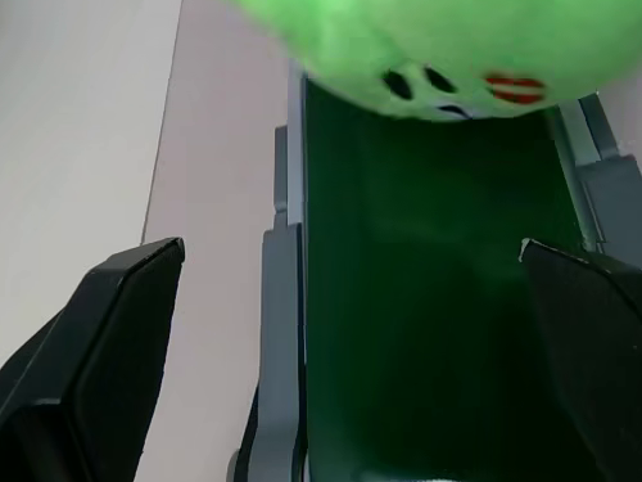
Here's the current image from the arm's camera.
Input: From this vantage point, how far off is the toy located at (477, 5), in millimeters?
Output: Approx. 95 millimeters
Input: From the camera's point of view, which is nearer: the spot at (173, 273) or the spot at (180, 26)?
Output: The spot at (173, 273)
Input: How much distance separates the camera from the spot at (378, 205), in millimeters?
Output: Approx. 161 millimeters
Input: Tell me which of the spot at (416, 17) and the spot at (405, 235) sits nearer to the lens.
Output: The spot at (416, 17)
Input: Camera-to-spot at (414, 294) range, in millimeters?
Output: Approx. 144 millimeters
